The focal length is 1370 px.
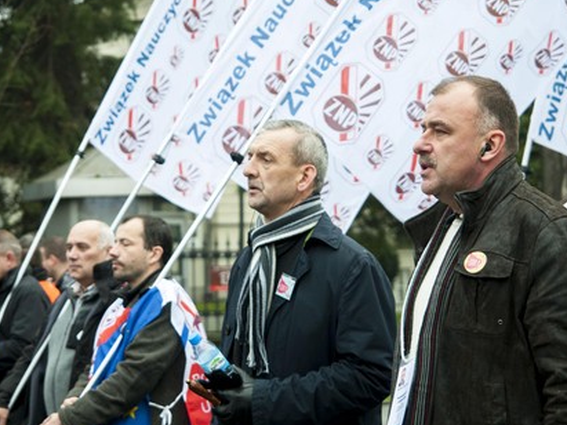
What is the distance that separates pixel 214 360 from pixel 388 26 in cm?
280

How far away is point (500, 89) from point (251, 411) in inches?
62.0

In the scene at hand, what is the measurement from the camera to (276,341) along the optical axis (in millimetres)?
4908

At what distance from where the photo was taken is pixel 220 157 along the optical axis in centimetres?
911

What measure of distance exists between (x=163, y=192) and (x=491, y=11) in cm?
334

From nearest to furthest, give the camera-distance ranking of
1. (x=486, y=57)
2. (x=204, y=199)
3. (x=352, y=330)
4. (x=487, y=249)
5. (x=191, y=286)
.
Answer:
1. (x=487, y=249)
2. (x=352, y=330)
3. (x=486, y=57)
4. (x=204, y=199)
5. (x=191, y=286)

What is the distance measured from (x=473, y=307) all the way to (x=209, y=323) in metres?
14.9

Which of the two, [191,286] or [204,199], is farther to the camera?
[191,286]

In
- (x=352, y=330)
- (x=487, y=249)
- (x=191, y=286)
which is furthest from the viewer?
(x=191, y=286)

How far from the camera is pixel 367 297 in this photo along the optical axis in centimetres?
489

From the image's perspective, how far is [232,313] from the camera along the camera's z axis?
511 centimetres

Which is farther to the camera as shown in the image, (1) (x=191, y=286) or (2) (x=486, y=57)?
(1) (x=191, y=286)

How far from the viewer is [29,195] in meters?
20.7

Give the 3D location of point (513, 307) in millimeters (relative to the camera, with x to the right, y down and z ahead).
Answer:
(586, 240, 3492)

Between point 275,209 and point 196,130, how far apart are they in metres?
3.78

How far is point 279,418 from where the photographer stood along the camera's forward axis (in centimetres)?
469

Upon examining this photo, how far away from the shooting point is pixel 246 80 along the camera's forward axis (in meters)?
8.46

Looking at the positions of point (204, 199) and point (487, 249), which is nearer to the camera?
point (487, 249)

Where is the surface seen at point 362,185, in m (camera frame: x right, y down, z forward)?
(0.46, -0.16, 8.01)

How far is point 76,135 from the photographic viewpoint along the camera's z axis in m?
24.4

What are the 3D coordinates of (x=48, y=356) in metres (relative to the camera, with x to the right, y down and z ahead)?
(-1.25, 0.77, 7.28)

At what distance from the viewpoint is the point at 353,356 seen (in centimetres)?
482

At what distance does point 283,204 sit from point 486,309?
67.3 inches
